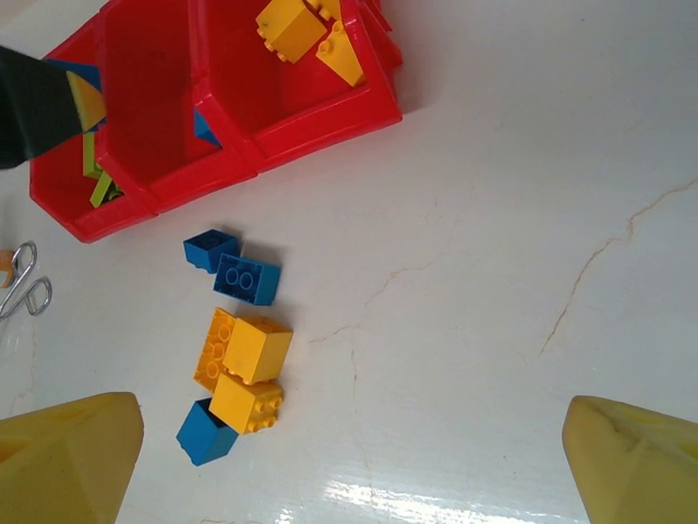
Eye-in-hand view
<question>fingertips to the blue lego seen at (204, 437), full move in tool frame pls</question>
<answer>Left: 0.111 metres, down: 0.191 metres, forward: 0.159 metres.</answer>
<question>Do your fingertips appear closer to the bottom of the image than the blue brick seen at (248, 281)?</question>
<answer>Yes.</answer>
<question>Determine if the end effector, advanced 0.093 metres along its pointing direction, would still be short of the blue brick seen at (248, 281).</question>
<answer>Yes.</answer>
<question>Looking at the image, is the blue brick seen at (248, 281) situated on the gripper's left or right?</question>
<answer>Left.</answer>
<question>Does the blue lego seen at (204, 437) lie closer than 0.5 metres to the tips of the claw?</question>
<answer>Yes.</answer>
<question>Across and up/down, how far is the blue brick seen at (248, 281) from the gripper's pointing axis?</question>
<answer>Left: 0.081 metres, down: 0.092 metres.</answer>
